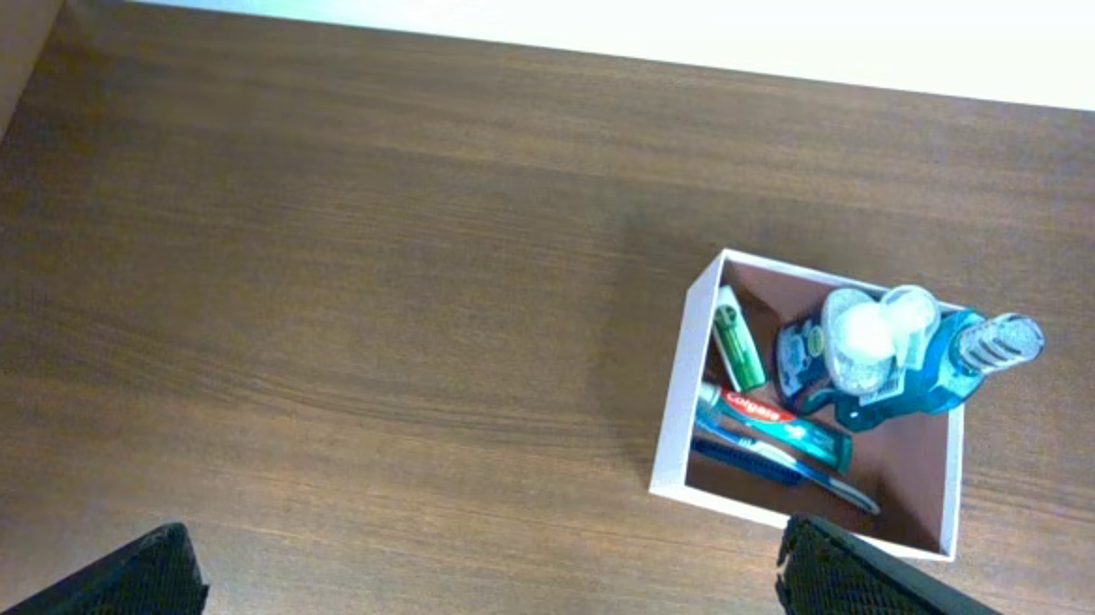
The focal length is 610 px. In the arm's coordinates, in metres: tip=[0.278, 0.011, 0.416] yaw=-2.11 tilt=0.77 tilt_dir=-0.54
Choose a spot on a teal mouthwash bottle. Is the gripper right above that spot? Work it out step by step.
Teal mouthwash bottle: at (977, 347)
Going straight down, the gripper lands at: (496, 538)
Error right in the picture ~ 0.299 m
Error up in the picture ~ 0.117 m
Picture right, in the arm's axes = (cos(yaw), sin(yaw)) = (cos(-2.11), sin(-2.11)) = (-0.513, -0.858)
Picture up, in the arm's axes = (-sin(yaw), cos(yaw)) = (0.858, -0.513)
Move = error right * picture right + error up * picture up = 0.299 * (-0.513, -0.858) + 0.117 * (0.858, -0.513) = (-0.053, -0.317) m
Goal = tip + move = (0.278, 0.011) + (-0.053, -0.317) = (0.225, -0.306) m
Distance to move = sqrt((-0.053)**2 + (-0.317)**2) = 0.321 m
Lined up (within 0.02 m)? 0.321 >= 0.02, so no
